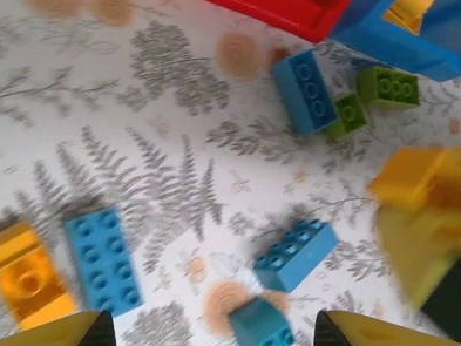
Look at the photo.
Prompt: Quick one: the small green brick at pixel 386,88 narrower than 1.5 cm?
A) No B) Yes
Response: A)

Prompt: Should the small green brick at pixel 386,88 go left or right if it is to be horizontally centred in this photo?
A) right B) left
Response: B)

